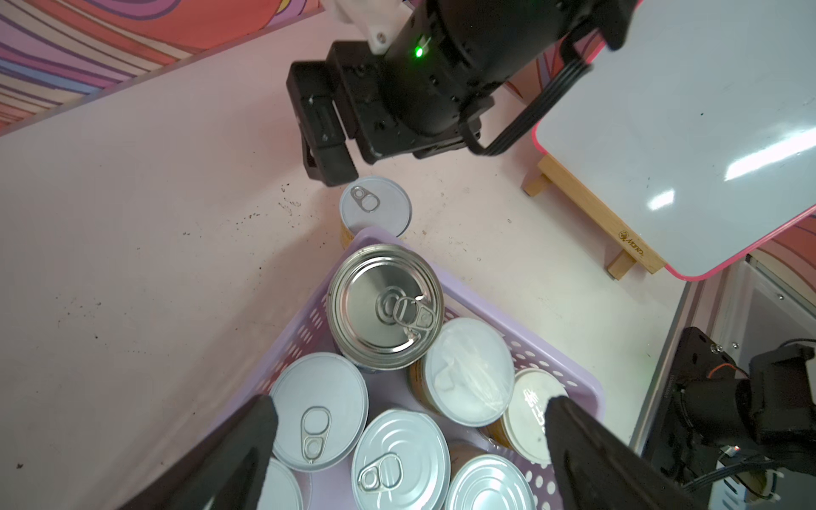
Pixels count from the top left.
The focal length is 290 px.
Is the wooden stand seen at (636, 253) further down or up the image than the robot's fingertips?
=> up
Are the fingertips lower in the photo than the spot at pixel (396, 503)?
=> no
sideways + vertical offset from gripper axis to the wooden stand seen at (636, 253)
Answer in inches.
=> right 11.1 in, down 3.0 in
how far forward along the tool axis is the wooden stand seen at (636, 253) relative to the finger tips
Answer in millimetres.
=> 252 mm
